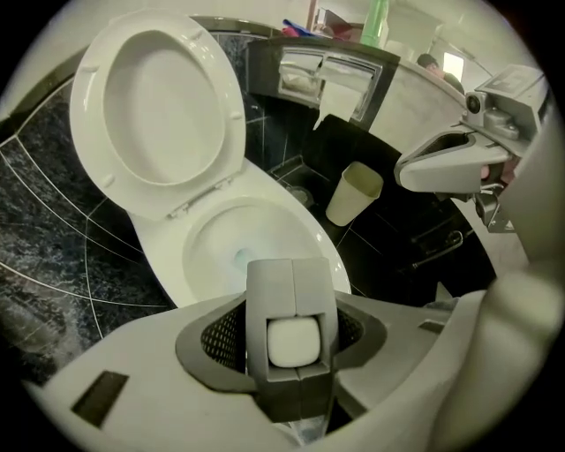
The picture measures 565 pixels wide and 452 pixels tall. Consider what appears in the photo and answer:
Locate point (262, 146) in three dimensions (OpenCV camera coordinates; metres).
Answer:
(-0.104, -0.485, 0.751)

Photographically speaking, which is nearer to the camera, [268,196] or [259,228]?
[268,196]

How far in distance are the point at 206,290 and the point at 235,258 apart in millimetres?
205

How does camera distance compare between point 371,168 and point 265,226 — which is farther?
point 371,168

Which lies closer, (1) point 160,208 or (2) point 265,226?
(1) point 160,208

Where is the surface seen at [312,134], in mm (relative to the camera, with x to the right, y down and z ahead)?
(247, -665, 861)

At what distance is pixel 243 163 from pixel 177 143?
22.7 centimetres

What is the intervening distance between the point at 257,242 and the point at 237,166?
26.4 cm

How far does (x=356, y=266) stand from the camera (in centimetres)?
69.1

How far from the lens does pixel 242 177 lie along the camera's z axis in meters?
0.40

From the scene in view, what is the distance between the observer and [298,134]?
90.0 centimetres

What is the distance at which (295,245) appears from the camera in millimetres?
376

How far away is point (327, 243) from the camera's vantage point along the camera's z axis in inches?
11.93

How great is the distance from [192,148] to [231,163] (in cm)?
10.5

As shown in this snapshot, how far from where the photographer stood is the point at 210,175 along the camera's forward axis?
0.29 m

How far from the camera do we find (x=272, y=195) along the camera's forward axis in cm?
36.9

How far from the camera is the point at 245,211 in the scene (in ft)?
1.32

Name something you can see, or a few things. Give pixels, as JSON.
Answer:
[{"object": "brush", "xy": [291, 343]}]
